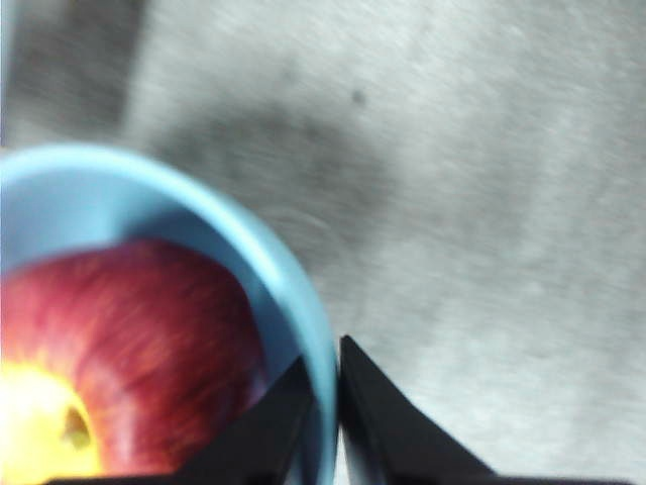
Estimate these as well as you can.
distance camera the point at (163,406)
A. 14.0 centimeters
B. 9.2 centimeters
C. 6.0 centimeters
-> B
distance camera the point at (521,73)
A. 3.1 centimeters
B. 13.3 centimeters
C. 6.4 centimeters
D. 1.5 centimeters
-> B
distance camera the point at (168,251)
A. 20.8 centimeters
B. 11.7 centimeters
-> B
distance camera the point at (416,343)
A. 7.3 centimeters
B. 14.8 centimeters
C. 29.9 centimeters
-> B
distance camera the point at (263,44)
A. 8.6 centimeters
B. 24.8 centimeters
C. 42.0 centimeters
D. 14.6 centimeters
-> D
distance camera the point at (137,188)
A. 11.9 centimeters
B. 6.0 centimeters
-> A
